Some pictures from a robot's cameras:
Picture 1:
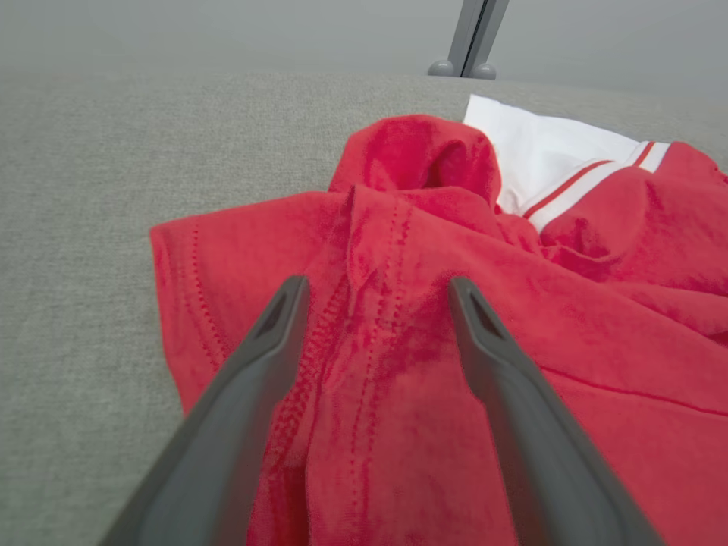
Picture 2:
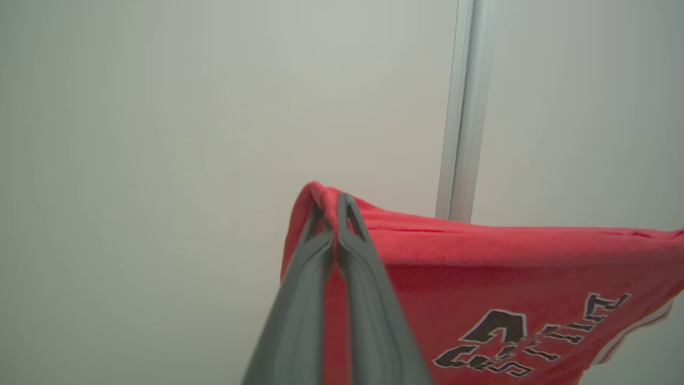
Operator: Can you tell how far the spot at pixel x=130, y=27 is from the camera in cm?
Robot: Approx. 35.3 cm
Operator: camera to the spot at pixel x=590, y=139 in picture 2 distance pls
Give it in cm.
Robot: Approx. 49.9 cm
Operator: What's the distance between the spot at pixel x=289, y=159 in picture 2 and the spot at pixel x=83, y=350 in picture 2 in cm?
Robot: Approx. 41.9 cm
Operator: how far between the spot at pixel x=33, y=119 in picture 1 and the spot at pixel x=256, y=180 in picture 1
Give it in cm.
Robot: Approx. 14.0 cm
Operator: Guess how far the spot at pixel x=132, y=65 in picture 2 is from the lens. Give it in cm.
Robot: Approx. 35.6 cm
